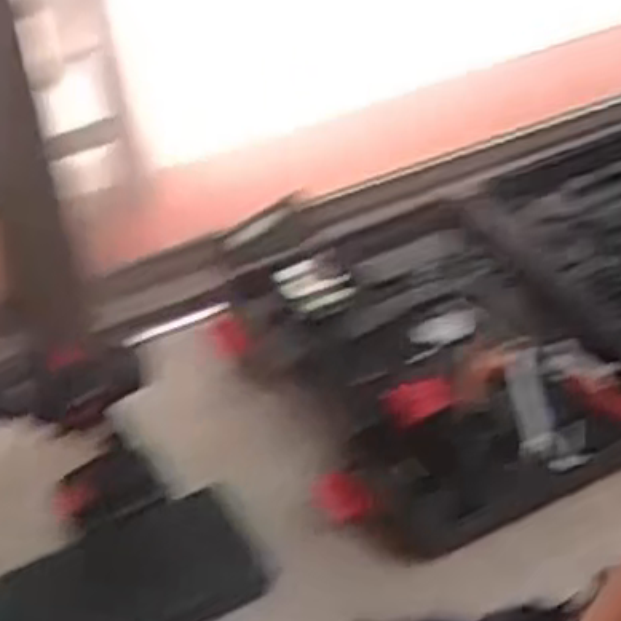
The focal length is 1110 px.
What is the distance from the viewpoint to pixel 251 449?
108.0cm

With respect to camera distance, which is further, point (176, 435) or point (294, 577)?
point (176, 435)

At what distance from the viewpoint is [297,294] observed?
1.164 meters

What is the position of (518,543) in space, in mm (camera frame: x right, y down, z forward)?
(187, 210, 986)

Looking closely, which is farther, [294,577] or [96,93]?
[96,93]

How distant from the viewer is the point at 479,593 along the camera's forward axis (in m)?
0.964

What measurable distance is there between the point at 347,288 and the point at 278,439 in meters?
0.192

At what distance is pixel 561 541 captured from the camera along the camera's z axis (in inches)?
38.74

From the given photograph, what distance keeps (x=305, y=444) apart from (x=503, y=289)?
0.281 metres

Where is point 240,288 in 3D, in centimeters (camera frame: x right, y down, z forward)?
(-7.3, -2.2, 116.8)

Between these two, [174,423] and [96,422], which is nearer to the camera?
[96,422]

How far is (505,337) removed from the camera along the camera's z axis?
1.141 m

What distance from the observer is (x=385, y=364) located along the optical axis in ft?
3.654

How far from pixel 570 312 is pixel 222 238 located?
37.8 cm

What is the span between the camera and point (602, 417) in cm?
107.3

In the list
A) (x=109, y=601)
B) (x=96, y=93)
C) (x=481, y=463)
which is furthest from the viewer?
(x=96, y=93)

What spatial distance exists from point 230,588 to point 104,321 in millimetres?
380

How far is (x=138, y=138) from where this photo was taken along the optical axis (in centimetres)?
132.9

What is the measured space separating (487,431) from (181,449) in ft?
0.965

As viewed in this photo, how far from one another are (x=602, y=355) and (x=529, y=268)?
13.6 centimetres

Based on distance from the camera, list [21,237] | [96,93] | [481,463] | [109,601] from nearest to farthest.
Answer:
[109,601], [481,463], [21,237], [96,93]

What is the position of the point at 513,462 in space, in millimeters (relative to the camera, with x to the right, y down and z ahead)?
(191, 143, 1038)

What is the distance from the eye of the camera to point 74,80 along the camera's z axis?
1.391 metres
